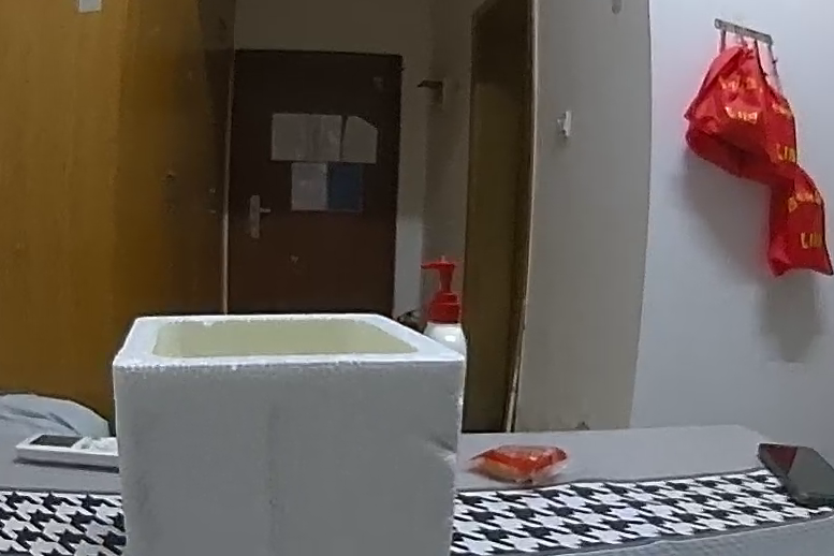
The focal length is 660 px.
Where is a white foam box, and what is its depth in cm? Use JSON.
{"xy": [288, 480], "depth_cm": 32.2}
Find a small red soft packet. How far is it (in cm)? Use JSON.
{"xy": [522, 461], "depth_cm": 58.6}
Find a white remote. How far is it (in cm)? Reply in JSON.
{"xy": [71, 450], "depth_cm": 58.5}
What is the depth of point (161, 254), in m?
2.003
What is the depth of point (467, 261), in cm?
298.4
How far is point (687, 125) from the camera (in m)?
1.396
